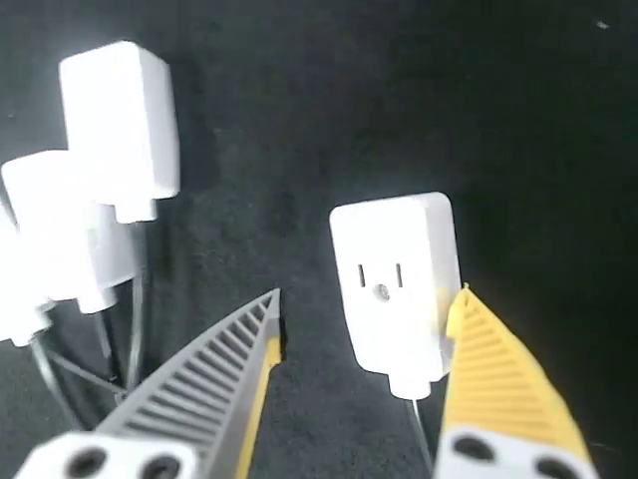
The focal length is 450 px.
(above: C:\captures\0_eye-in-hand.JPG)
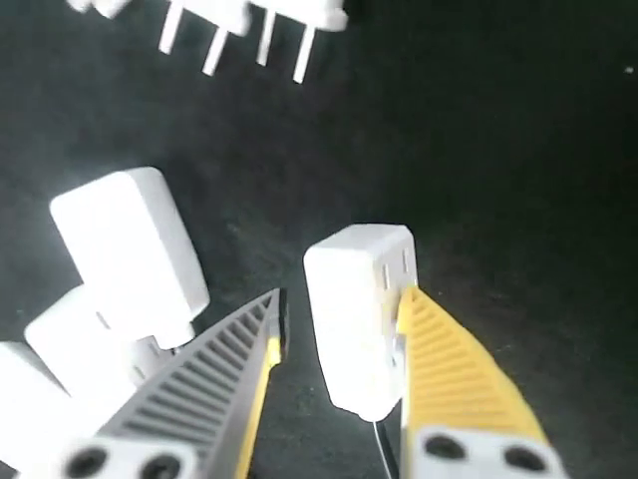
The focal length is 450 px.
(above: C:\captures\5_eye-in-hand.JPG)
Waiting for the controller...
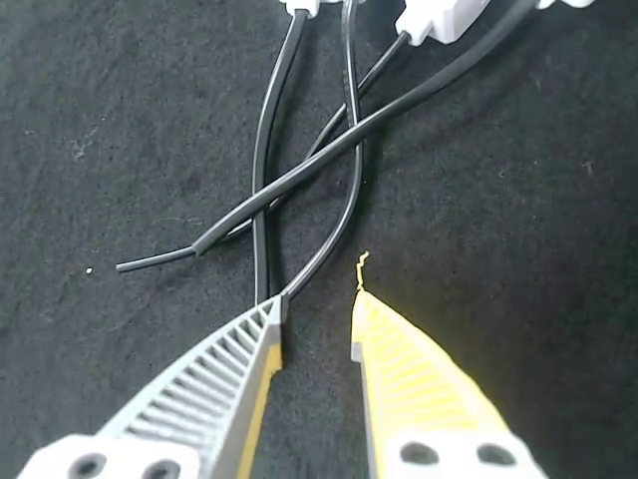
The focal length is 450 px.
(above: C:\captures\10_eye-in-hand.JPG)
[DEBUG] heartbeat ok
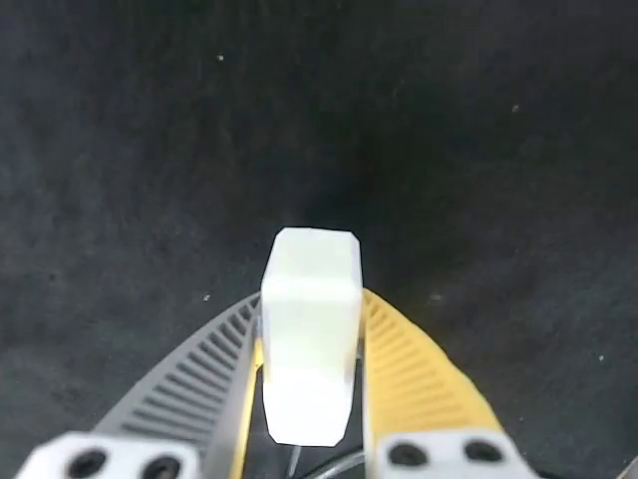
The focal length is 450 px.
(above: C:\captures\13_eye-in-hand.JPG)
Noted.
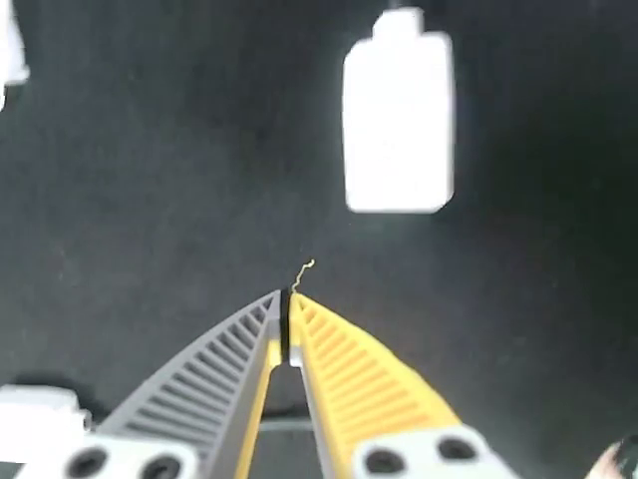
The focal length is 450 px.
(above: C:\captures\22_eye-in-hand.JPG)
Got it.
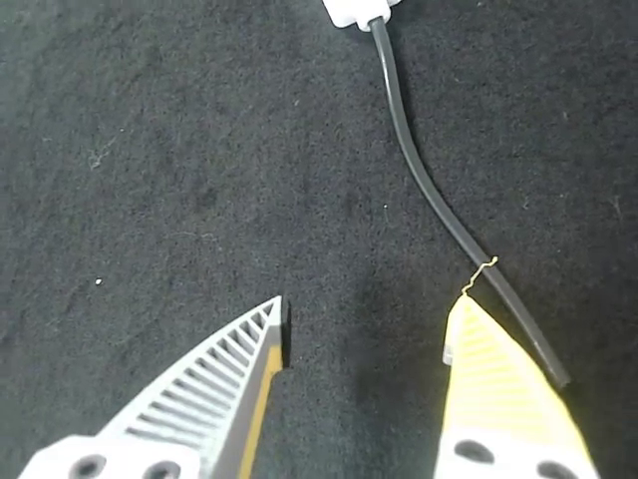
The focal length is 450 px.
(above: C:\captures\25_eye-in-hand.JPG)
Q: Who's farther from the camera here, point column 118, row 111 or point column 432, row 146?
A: Point column 118, row 111
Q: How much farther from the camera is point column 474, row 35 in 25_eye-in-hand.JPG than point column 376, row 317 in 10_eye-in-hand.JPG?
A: 1.7 inches
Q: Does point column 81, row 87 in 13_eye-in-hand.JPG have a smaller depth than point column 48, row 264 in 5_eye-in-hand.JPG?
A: Yes
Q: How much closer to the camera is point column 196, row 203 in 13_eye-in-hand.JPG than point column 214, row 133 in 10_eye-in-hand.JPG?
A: 1.8 inches
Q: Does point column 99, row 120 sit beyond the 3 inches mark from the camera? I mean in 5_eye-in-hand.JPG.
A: Yes
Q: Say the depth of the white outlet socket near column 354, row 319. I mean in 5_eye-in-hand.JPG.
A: 4.3 inches
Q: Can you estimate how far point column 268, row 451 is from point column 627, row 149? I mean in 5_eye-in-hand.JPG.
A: 6.1 inches
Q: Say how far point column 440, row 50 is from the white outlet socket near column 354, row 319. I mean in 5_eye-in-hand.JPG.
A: 3.0 inches
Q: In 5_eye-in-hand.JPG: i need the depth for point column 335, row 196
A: 5.5 inches
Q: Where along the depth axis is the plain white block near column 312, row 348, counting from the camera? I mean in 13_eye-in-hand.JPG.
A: 4.2 inches
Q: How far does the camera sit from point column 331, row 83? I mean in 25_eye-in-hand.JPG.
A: 6.8 inches
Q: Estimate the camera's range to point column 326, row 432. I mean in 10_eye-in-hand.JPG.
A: 5.7 inches
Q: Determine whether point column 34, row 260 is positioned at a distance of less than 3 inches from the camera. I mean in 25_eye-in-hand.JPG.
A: No
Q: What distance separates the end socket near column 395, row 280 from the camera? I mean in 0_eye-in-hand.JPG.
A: 4.6 inches
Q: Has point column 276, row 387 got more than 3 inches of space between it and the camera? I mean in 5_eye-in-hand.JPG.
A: Yes
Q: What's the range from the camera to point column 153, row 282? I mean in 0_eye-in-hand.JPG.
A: 6.8 inches
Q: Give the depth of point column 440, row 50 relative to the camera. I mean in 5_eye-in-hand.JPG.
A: 4.9 inches
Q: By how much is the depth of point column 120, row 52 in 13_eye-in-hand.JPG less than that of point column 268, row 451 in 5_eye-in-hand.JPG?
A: 2.4 inches
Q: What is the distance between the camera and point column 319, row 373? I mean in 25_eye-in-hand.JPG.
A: 6.0 inches
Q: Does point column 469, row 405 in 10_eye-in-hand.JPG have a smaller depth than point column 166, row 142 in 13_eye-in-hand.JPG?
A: Yes
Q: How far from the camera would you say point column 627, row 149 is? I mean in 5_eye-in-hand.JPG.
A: 4.8 inches
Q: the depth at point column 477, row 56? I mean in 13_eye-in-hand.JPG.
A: 4.4 inches
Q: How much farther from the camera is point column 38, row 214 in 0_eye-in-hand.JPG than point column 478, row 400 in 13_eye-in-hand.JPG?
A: 2.5 inches
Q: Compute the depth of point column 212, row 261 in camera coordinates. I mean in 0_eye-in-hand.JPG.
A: 6.5 inches
